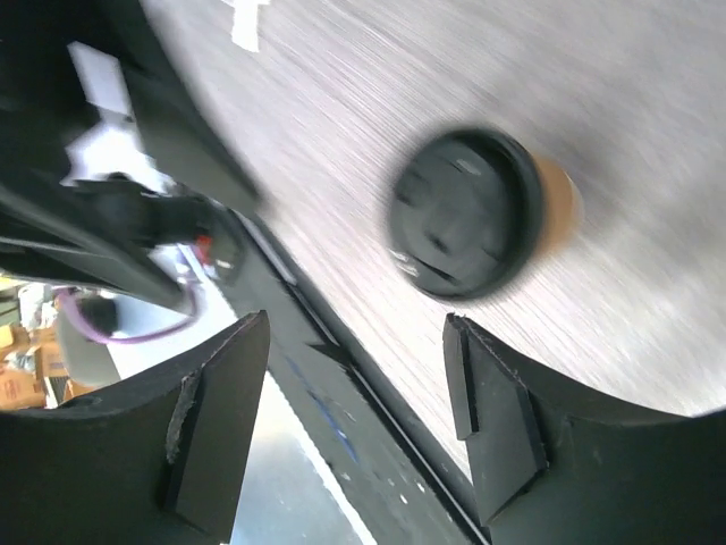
Q1. I'd like the distance from the camera to the black lid. I need it in centimetres.
A1. 20.2cm

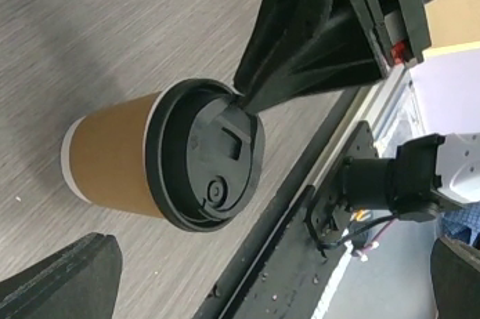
Q2. I'd like the distance from the camera to the cup. I need it in centimetres.
A2. 28.4cm

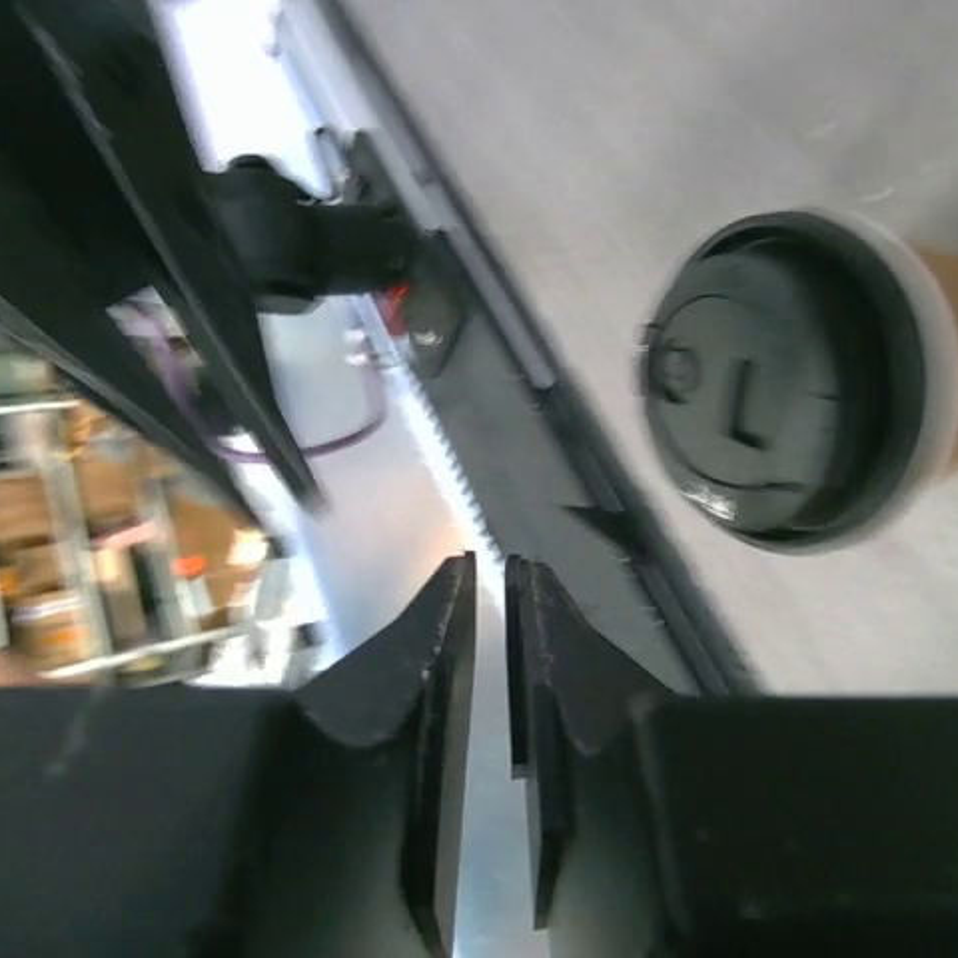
Q3. I'd like the distance from the camera to the black lid. I need it in centimetres.
A3. 18.5cm

